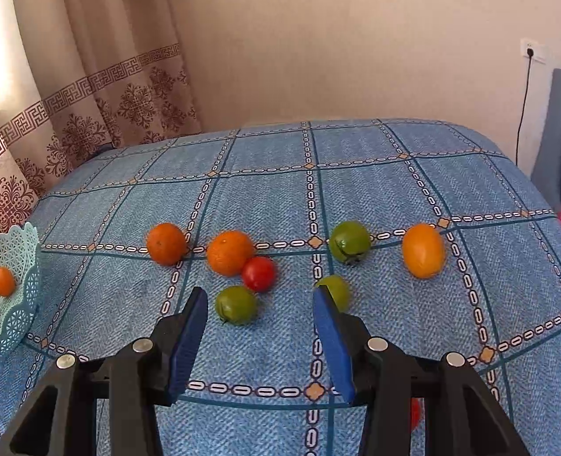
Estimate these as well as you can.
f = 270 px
<question>Locate a yellow-orange fruit with one point. If it isn't there, say "missing".</question>
<answer>(423, 250)</answer>
<question>Given the green fruit at (236, 305) and the spot at pixel (172, 103), return the one closer to the camera. Use a full sentence. If it isn't there, say "missing".</question>
<answer>Weighing the green fruit at (236, 305) against the spot at pixel (172, 103) for camera distance, the nearer is the green fruit at (236, 305).</answer>
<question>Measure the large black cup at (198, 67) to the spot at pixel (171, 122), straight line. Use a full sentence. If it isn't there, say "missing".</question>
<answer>missing</answer>
<question>Find a small red fruit. Give the pixel, then the depth in centimeters. If it isn't there, say "missing".</question>
<answer>(259, 273), 20.1 centimetres</answer>
